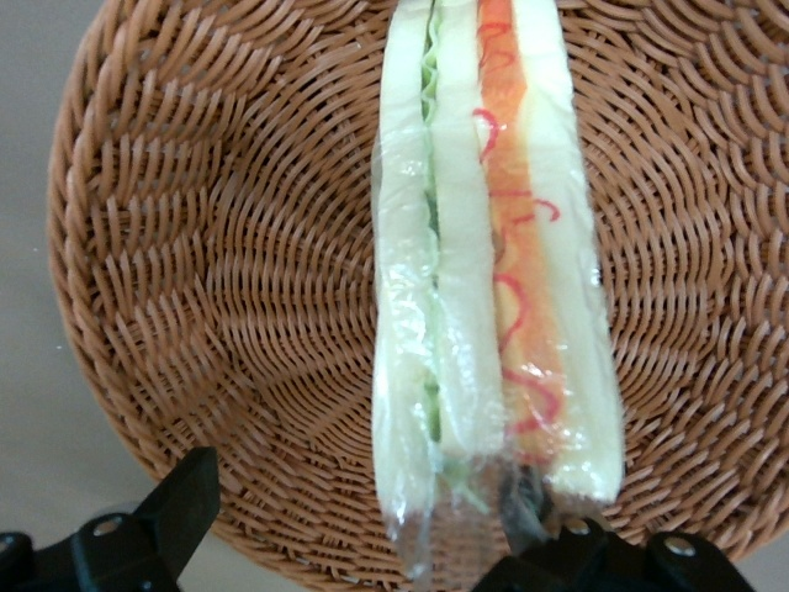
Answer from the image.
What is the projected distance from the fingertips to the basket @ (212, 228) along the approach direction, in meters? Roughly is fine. 0.05 m
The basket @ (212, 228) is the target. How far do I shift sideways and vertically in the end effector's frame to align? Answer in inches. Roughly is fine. 3 in to the left / 3 in up
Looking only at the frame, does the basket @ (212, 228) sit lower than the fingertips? no
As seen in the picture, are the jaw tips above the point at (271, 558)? yes
